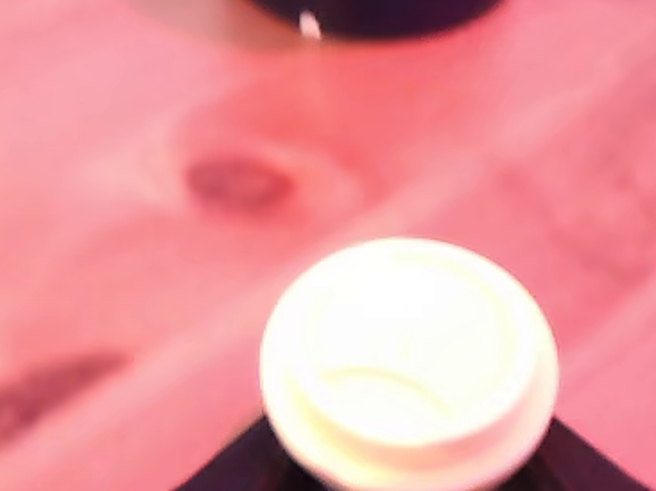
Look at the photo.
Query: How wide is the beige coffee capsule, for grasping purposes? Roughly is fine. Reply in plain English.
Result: Somewhere near 3cm.
